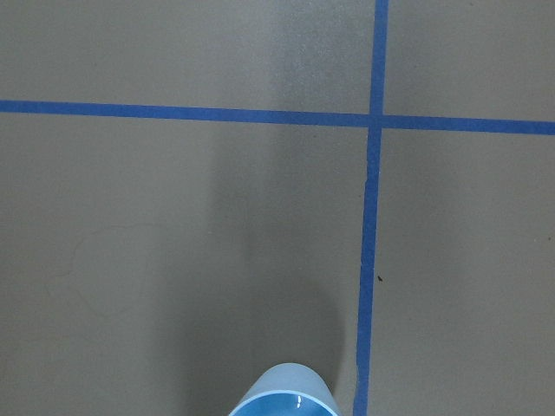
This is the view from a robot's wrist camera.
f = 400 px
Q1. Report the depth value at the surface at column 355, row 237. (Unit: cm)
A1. 30.2 cm

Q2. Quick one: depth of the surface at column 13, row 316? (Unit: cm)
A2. 31.7 cm

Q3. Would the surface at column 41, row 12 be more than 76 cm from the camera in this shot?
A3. no

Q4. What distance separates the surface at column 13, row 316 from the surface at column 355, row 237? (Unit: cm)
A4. 27.7 cm

